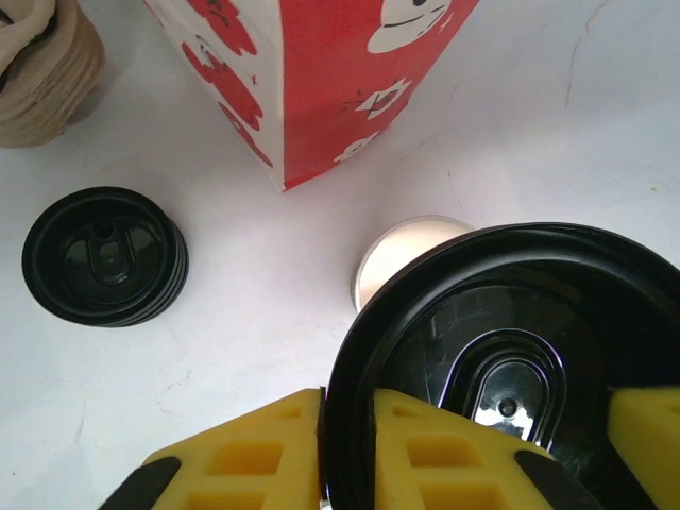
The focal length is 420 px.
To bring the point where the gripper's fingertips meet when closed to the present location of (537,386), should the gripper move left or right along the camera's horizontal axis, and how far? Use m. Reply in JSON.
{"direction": "right", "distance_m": 0.048}

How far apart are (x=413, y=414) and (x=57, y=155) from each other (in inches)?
13.56

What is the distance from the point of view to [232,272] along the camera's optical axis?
32.6 cm

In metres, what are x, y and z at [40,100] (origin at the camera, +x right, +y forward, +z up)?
(-0.179, 0.247, 0.092)

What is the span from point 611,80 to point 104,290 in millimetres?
450

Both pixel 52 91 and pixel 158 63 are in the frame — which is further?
pixel 158 63

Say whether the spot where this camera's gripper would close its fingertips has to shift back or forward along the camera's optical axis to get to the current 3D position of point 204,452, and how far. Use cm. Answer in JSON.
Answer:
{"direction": "back", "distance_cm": 2.9}

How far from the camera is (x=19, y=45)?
220 mm

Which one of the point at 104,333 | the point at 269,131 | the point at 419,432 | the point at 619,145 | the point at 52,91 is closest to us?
the point at 419,432

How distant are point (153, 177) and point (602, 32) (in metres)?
0.412

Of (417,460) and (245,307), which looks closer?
(417,460)

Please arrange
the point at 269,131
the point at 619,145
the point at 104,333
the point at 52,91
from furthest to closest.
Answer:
the point at 619,145
the point at 104,333
the point at 52,91
the point at 269,131

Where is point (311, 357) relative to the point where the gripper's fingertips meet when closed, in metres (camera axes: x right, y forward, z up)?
(-0.024, 0.236, -0.047)

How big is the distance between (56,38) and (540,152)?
0.361m

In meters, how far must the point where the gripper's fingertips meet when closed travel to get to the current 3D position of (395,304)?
0.027

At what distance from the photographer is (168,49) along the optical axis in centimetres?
32.7

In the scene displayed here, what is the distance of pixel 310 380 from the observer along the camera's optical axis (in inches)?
12.95

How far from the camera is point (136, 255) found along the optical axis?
279 millimetres

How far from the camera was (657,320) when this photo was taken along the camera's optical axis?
9.2 cm

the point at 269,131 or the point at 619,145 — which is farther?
the point at 619,145

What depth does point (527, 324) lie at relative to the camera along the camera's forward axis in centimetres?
10.3

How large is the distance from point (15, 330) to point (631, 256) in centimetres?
37.5

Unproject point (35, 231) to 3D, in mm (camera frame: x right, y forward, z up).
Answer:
(-189, 256, 14)

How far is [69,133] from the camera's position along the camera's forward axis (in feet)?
1.035

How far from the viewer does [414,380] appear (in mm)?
102

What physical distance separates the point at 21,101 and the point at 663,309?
1.007 feet

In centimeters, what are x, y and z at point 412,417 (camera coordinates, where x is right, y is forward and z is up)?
(1.3, 7.7, -3.0)
